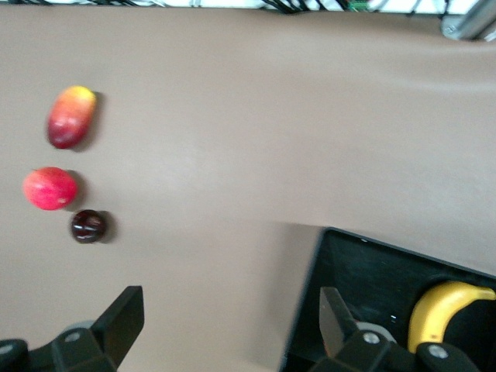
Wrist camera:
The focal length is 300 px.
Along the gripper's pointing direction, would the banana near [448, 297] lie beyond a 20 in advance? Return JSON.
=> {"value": false}
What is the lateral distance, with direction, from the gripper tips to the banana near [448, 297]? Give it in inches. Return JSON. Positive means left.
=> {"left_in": -11.7}
